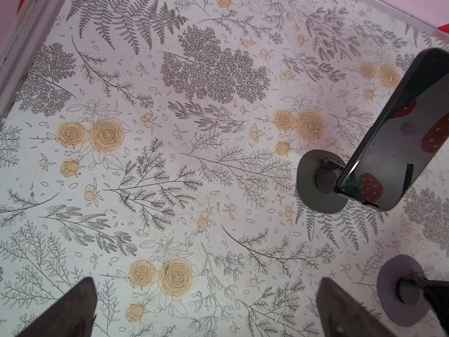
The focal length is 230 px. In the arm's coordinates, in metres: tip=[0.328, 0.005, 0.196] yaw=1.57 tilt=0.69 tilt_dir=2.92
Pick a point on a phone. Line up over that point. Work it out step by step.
Phone: at (442, 85)
Going straight down, the gripper lands at: (183, 234)
Offset right in the image ≈ 0.221 m
Offset up in the image ≈ 0.130 m
Image right, in the arm's axes = (cos(yaw), sin(yaw)) = (cos(1.57), sin(1.57)) = (0.001, 1.000)
Image up, in the arm's axes = (-sin(yaw), cos(yaw)) = (-1.000, 0.001)
Move = offset right · image right + offset up · image up = 0.221 · (0.001, 1.000) + 0.130 · (-1.000, 0.001) = (-0.130, 0.221) m
New position = tip + move = (0.328, 0.005) + (-0.130, 0.221) = (0.198, 0.226) m
Length of the move = √((-0.130)² + 0.221²) = 0.256 m
Lined up before the move (within 0.02 m)? 0.256 ≥ 0.02, so no
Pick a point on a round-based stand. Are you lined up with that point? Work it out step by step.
Round-based stand: at (404, 303)
Going straight down, the gripper lands at: (183, 234)
Offset right in the image ≈ 0.294 m
Offset up in the image ≈ -0.088 m
Image right, in the arm's axes = (cos(yaw), sin(yaw)) = (cos(1.57), sin(1.57)) = (0.001, 1.000)
Image up, in the arm's axes = (-sin(yaw), cos(yaw)) = (-1.000, 0.001)
Move = offset right · image right + offset up · image up = 0.294 · (0.001, 1.000) + (-0.088) · (-1.000, 0.001) = (0.088, 0.294) m
New position = tip + move = (0.328, 0.005) + (0.088, 0.294) = (0.416, 0.299) m
Length of the move = √(0.088² + 0.294²) = 0.307 m
Lined up (within 0.02 m)? 0.307 ≥ 0.02, so no
